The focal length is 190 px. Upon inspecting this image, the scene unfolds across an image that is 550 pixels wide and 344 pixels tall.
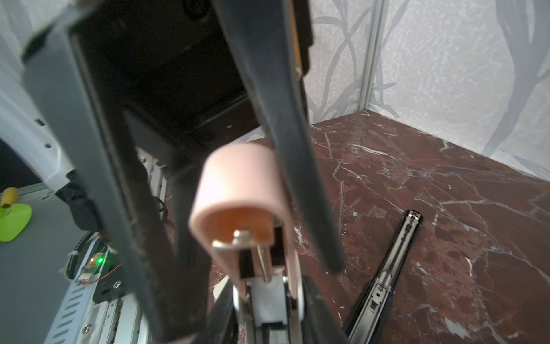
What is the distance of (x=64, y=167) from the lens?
0.24m

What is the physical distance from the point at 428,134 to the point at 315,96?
0.35m

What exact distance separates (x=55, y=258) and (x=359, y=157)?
0.65 m

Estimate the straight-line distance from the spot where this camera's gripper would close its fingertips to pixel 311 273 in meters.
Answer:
0.21

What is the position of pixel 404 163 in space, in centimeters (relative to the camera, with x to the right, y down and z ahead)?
(31.7, -2.2, 45.1)

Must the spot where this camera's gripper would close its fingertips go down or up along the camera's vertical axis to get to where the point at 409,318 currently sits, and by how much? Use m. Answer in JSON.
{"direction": "down", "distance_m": 0.109}

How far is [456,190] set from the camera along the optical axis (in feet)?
1.21

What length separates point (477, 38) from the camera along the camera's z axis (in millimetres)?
432

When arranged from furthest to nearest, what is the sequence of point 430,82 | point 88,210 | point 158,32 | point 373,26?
point 373,26
point 430,82
point 88,210
point 158,32

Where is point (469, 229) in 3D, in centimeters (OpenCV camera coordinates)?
(32.0, 8.3, 30.6)

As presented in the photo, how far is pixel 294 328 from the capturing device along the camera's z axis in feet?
0.26

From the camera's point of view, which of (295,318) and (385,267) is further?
(385,267)

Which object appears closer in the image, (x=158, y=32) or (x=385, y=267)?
(x=158, y=32)

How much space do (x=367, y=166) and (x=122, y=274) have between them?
513mm

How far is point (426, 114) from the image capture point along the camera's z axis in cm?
56.8

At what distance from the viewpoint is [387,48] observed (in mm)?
625

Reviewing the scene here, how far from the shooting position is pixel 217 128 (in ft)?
0.33

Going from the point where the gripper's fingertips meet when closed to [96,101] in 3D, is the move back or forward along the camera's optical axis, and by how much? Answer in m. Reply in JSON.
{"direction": "back", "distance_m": 0.045}

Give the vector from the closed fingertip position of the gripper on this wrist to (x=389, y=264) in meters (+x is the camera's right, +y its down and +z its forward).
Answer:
(0.160, 0.060, 0.158)

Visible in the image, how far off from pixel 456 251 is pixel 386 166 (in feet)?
0.68

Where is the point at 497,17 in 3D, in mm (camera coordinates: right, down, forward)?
(471, -299, 399)

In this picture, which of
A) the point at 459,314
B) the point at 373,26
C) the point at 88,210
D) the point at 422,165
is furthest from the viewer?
the point at 373,26

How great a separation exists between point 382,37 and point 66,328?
0.96m

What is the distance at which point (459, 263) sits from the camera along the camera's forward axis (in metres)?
0.27

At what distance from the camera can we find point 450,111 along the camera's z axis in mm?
514

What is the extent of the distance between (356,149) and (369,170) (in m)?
0.09

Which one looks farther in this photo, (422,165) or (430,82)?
(430,82)
